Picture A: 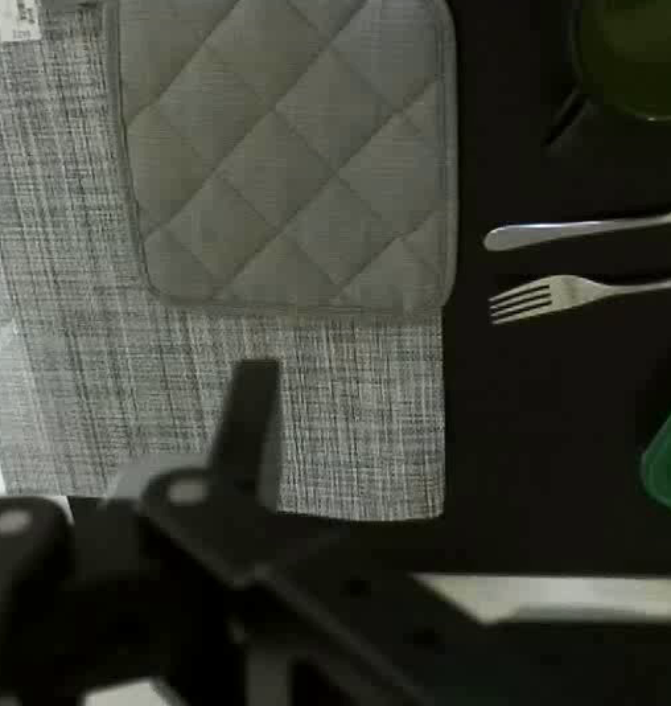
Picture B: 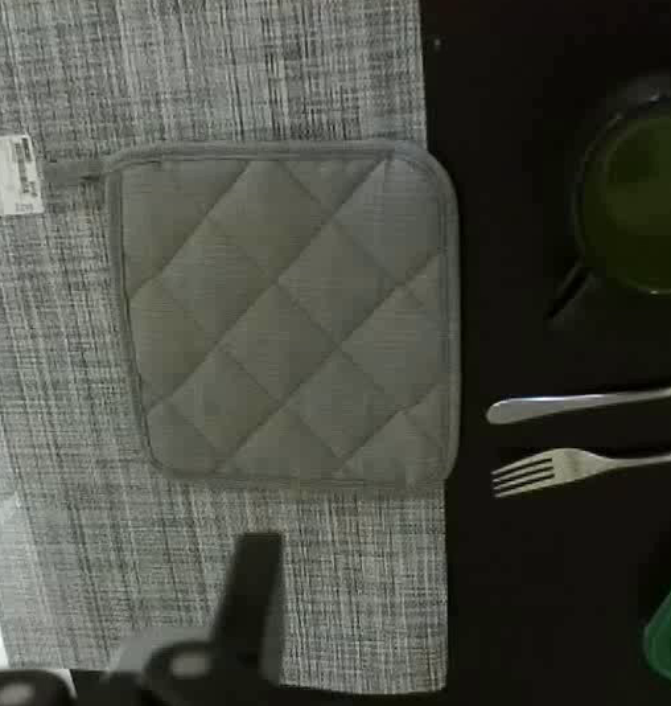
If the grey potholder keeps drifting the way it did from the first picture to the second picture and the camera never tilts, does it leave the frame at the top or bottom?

Bottom

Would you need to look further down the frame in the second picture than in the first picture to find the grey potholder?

Yes

